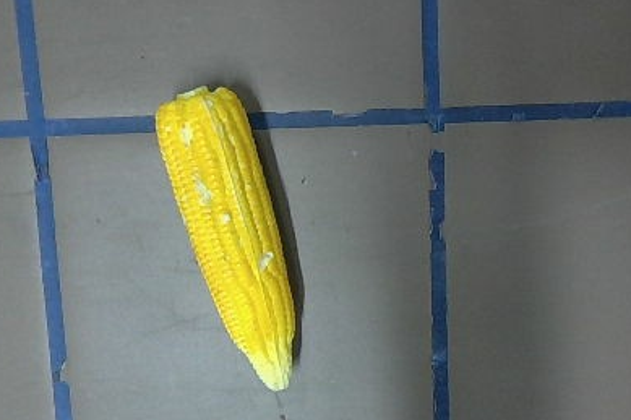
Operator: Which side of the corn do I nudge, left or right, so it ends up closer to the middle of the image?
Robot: left
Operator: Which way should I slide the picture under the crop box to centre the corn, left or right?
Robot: right
